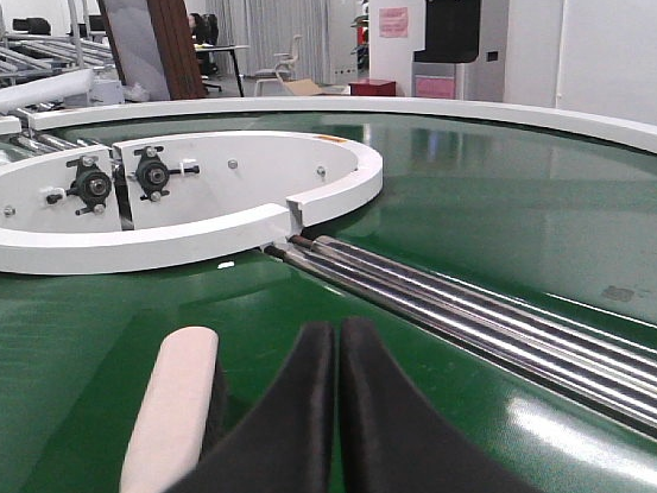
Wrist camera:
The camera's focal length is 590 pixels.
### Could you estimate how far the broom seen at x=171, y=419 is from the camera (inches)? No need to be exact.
12 in.

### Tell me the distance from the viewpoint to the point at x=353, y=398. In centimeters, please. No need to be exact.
9 cm.

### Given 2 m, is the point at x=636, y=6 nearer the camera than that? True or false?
False.

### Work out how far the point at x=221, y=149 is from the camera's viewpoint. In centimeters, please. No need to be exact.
115 cm.

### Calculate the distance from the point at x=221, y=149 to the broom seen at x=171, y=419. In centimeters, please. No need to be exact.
90 cm.

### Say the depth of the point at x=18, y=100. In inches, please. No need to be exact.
71 in.

